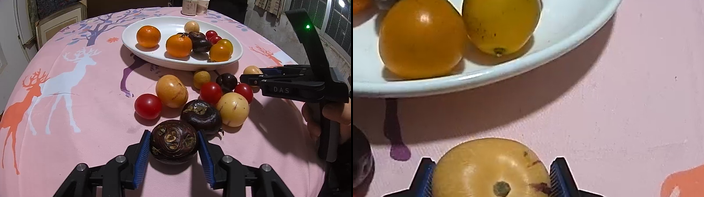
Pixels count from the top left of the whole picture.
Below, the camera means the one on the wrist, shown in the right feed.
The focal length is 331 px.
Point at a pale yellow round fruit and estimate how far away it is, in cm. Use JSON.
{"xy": [491, 191], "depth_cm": 10.1}
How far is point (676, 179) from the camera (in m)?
0.131
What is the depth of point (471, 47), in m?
0.161
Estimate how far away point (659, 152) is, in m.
0.140
